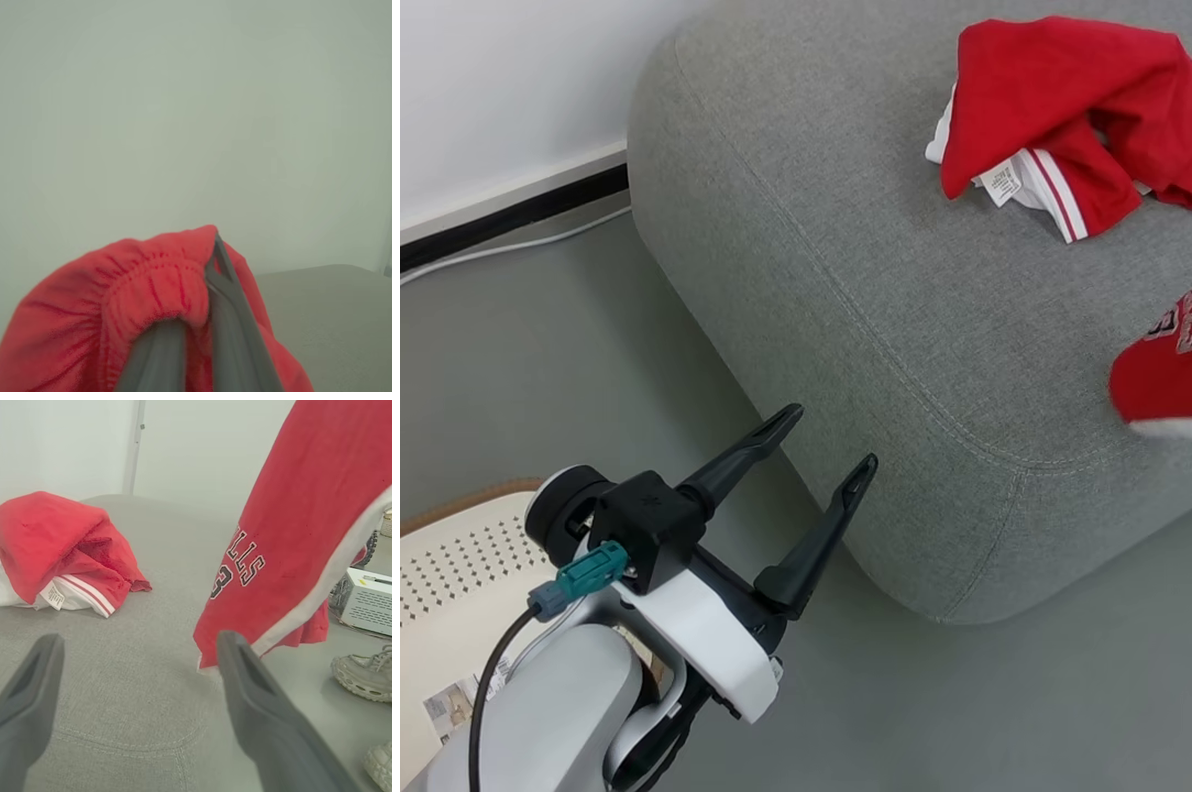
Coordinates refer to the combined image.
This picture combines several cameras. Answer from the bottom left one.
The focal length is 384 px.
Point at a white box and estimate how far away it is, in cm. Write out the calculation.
Position in the image: (382, 602)
Edge pixels: (373, 633), (388, 576)
Size in the image = sqrt((388 - 373)^2 + (633 - 576)^2) = 59 px
Actual size: about 20.4 cm
Distance from the camera = focal length * actual size / size in the image = 384 * 20.4 / 59 = 132.8 cm
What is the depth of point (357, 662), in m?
1.041
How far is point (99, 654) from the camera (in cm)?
40.1
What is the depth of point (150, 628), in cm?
46.2
